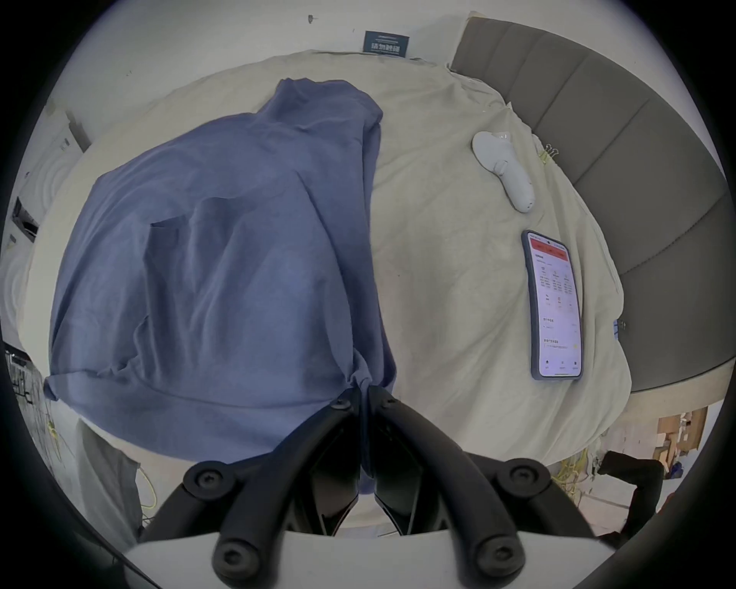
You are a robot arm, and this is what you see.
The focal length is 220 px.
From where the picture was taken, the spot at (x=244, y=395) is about 0.133 meters away.
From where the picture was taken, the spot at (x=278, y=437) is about 0.127 meters away.
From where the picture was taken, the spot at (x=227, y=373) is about 0.135 meters away.
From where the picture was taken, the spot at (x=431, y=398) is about 0.143 meters away.
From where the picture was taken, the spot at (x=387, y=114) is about 0.239 meters away.
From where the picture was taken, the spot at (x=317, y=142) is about 0.189 meters away.
